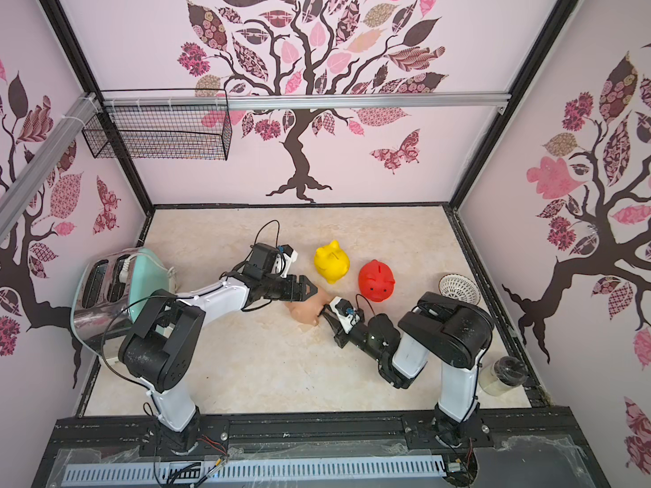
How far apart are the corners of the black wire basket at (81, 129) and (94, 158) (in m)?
0.08
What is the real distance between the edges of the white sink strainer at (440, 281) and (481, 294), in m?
0.11
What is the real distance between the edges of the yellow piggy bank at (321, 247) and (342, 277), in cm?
10.9
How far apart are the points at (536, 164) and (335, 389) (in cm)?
80.3
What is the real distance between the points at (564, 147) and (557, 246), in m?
0.24
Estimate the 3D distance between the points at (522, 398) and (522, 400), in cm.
0.9
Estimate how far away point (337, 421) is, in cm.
78.3
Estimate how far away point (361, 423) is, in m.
0.78
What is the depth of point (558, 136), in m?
0.81
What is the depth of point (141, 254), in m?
0.86
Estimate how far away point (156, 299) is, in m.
0.51
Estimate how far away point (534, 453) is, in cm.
73.4
